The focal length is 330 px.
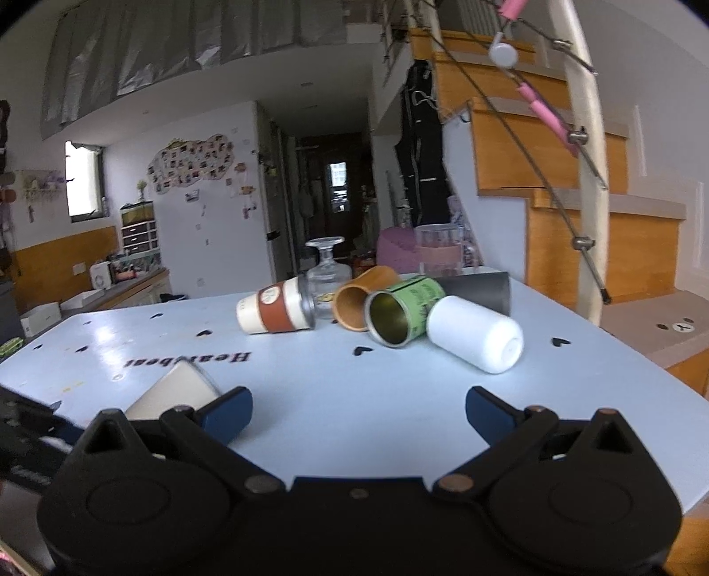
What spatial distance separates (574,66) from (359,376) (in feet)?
1.875

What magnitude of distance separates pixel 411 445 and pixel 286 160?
4.377 metres

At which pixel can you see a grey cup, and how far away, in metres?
(479, 290), 0.410 metres

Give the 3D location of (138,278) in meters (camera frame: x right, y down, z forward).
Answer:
(-1.970, -0.250, 2.399)

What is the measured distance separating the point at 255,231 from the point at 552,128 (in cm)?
275.8

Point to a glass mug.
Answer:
(437, 251)

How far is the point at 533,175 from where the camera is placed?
0.738 metres

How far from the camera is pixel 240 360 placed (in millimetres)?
408

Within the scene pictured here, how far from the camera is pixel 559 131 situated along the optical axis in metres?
0.415

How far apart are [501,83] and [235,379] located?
1.139 m

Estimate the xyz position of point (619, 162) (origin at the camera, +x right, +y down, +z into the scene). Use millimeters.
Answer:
(810, -459, 733)

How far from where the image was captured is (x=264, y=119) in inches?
110.69

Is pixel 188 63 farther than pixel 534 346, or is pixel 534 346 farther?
pixel 188 63

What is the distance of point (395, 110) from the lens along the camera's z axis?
175.2cm

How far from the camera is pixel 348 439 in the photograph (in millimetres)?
257

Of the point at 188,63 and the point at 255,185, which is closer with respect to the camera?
the point at 188,63

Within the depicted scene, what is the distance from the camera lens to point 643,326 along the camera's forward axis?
0.454 metres

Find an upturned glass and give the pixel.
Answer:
(326, 275)

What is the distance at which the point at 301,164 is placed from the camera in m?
4.409

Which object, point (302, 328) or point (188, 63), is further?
point (188, 63)
